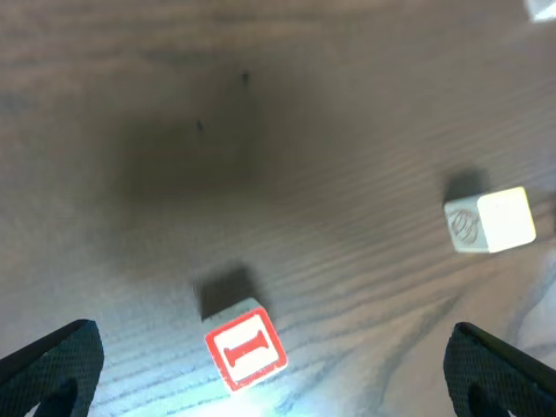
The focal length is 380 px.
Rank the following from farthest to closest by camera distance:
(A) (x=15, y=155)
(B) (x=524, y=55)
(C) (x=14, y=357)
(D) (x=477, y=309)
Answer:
(B) (x=524, y=55), (D) (x=477, y=309), (A) (x=15, y=155), (C) (x=14, y=357)

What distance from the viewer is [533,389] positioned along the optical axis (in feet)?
0.22

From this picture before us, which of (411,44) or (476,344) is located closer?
(476,344)

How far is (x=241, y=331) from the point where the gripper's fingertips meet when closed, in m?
0.07

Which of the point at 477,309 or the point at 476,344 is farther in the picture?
the point at 477,309

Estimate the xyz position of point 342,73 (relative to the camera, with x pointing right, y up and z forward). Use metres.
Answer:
(0.037, 0.079, 0.220)

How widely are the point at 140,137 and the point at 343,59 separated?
0.12 meters

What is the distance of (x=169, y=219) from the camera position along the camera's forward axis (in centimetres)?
19.2

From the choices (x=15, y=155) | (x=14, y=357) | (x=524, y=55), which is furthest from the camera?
(x=524, y=55)

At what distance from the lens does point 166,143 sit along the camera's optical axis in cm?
19.5

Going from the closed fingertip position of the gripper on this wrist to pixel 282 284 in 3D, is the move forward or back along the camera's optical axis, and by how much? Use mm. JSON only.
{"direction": "forward", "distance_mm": 106}

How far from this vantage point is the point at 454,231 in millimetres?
221

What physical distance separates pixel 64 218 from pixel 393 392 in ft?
0.65

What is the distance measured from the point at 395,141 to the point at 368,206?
43 millimetres

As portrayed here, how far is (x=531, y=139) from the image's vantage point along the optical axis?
24.5cm

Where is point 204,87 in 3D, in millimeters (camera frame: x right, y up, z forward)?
(-40, 65, 202)

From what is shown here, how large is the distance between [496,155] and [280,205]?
0.14 metres

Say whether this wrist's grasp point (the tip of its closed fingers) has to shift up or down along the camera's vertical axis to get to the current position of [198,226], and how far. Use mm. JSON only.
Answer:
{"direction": "up", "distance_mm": 25}

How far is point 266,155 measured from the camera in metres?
0.21

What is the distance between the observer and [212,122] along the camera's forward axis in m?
0.20

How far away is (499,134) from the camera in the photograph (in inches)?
9.45

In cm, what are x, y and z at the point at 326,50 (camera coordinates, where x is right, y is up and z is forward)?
(2.8, 9.2, 21.9)

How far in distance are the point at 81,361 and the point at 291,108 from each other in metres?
0.16

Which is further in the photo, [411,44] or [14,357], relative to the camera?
[411,44]

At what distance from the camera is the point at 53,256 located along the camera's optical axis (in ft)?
0.58

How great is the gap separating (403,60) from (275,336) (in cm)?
17.8

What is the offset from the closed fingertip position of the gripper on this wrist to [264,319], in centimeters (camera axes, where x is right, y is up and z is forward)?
(-0.3, -1.6, 7.3)
